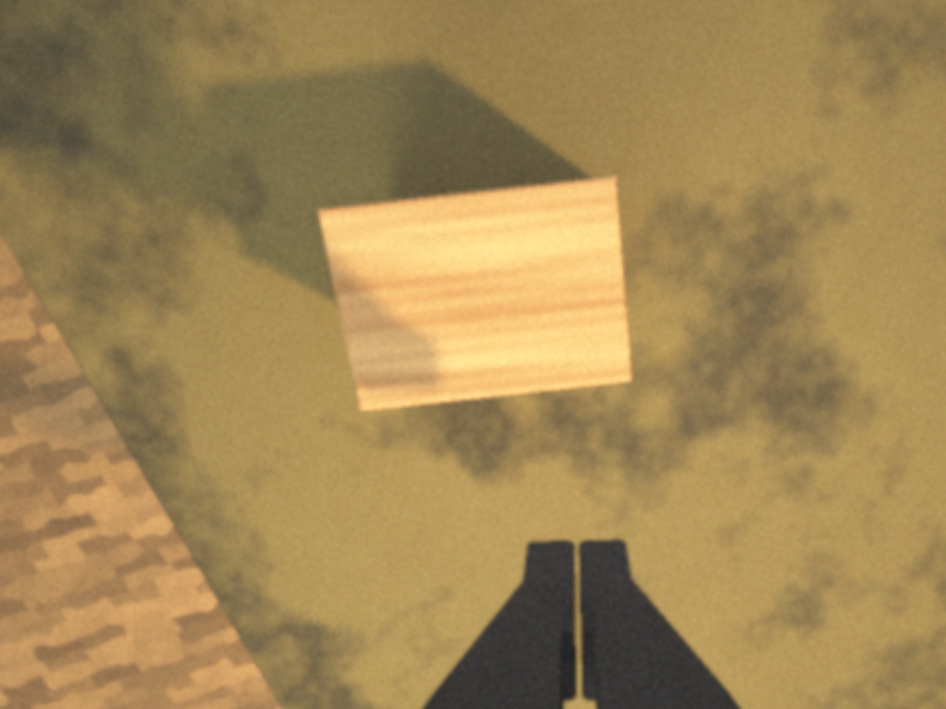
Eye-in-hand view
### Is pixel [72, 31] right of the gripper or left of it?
Compared with the jaws, pixel [72, 31] is off to the left.

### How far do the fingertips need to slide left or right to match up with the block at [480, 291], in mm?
Compared with the fingertips, the block at [480, 291] sits off to the side by 21 mm left.

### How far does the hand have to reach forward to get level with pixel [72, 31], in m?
Along the gripper's pointing direction, pixel [72, 31] lies ahead of the fingertips by 0.116 m.

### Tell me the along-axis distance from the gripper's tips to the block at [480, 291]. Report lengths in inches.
Counting only the direction the gripper points, the block at [480, 291] is ahead of the jaw tips by 2.0 in.

